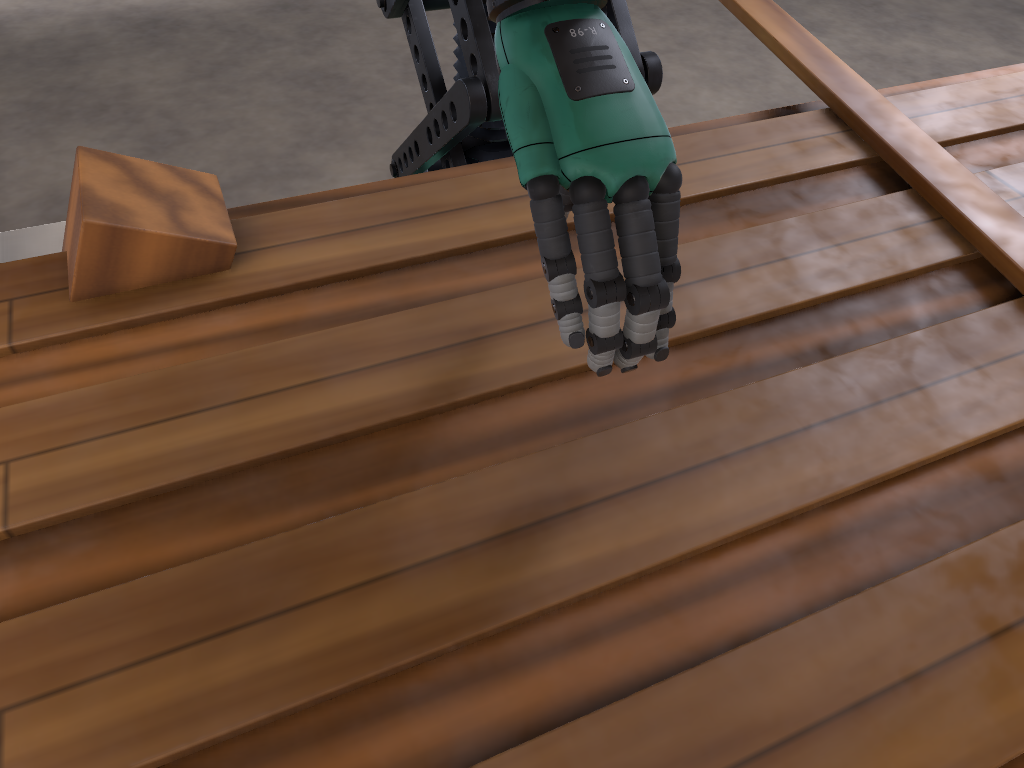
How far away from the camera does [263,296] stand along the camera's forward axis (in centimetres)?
48.9

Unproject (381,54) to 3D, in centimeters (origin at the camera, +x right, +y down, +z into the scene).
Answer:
(-45.4, -114.5, 254.4)

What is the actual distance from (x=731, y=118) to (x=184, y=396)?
0.581 m

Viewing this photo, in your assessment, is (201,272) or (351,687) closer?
(351,687)

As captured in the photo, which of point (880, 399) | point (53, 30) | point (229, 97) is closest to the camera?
point (880, 399)

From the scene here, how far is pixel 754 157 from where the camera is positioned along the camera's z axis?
63.1cm

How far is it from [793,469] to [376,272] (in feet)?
0.986

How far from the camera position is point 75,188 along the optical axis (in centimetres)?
47.6

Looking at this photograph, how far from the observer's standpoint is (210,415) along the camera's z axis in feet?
1.352

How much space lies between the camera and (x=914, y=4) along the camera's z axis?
10.258 ft

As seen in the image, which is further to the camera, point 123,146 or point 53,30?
point 53,30

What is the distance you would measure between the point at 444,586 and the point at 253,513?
11.0 cm

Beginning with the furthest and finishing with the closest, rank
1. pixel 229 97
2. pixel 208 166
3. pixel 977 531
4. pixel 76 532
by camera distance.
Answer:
pixel 229 97 → pixel 208 166 → pixel 977 531 → pixel 76 532

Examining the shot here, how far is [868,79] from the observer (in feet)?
8.574

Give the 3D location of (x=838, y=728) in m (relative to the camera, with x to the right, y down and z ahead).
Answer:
(0.141, 0.149, 0.316)

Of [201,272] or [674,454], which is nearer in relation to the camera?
[674,454]

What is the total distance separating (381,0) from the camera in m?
1.034

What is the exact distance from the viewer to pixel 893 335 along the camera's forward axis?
0.498m

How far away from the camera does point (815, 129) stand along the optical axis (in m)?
0.670

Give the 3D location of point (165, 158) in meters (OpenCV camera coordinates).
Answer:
(-0.967, -0.629, 2.042)

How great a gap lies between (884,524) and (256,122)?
2.218 m

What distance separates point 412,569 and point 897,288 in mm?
406

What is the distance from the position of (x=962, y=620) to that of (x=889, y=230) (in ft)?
1.071
